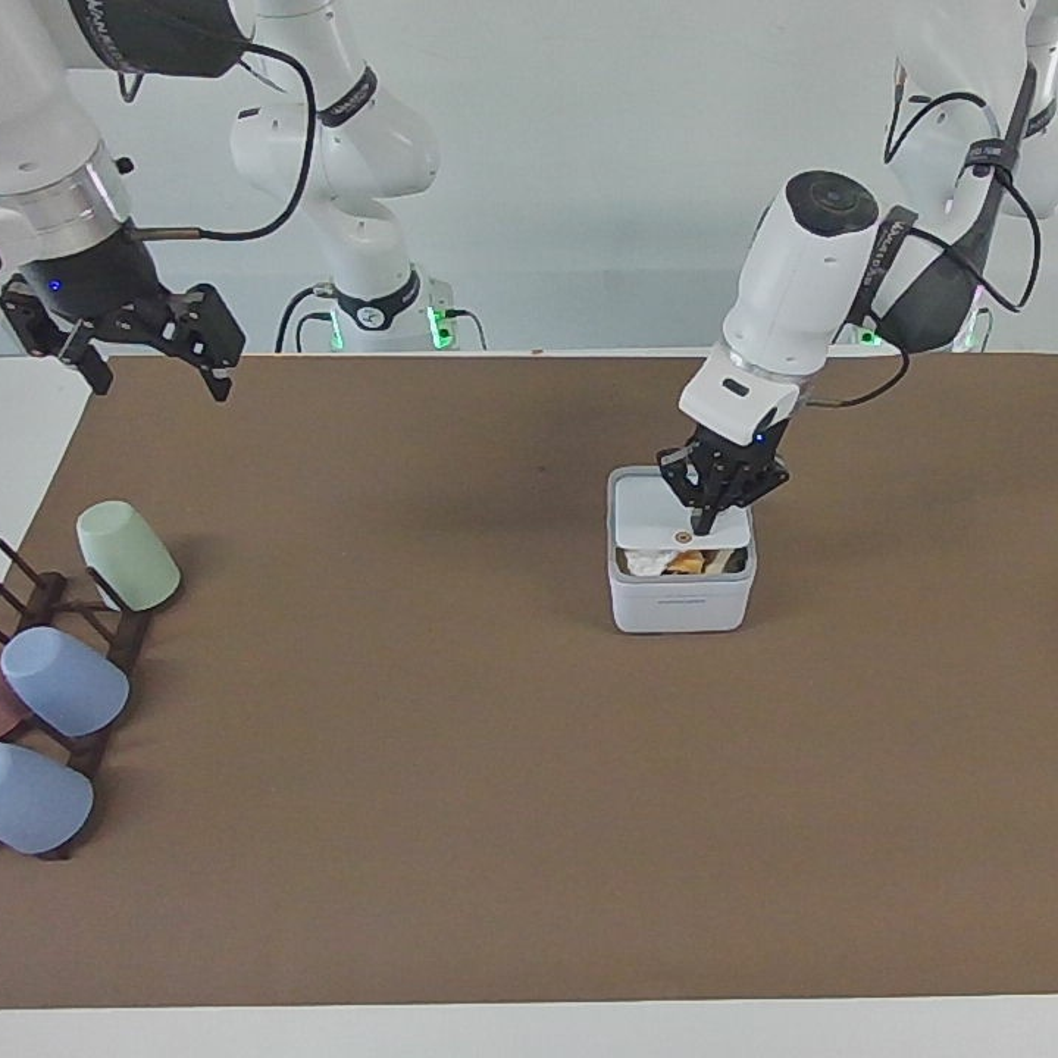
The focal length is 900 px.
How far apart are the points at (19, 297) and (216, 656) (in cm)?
45.7
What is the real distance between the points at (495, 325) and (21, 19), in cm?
154.3
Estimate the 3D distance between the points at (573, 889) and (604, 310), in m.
1.421
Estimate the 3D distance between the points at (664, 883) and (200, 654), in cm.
54.8
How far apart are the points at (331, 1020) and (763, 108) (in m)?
1.526
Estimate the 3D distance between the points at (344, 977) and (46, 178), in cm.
65.6
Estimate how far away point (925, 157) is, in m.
1.146
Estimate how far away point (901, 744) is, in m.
0.923
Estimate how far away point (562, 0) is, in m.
1.461
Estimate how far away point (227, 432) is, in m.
1.148
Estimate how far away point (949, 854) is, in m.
0.859
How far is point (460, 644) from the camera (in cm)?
97.8
